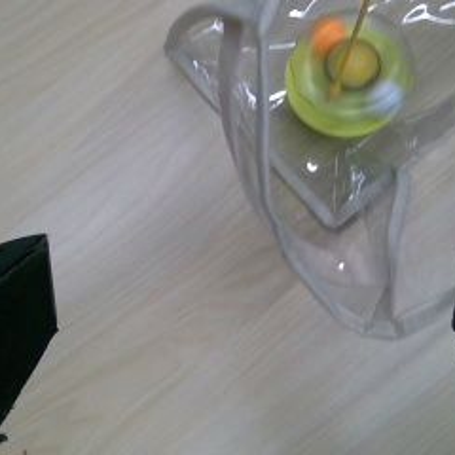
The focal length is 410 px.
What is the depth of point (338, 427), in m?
0.31
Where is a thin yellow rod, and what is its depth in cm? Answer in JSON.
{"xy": [334, 90], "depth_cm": 28.0}
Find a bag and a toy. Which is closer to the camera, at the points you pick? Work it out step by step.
Bag: at (374, 203), depth ≈ 32.0 cm
Toy: at (347, 65), depth ≈ 27.8 cm
Depths: 27.8 < 32.0
Closer to the camera: toy
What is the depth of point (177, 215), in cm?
33.2
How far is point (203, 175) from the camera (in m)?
0.33
